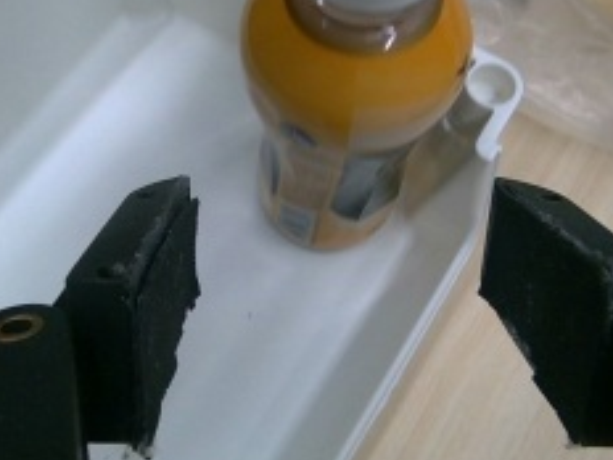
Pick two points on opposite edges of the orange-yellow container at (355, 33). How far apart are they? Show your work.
Actual span ≈ 5.2 cm
Edges: (244, 58), (466, 58)
Span in pixels = 466 − 244 = 222 px
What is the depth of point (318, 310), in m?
0.244
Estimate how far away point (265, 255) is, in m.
0.251
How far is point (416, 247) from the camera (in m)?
0.246
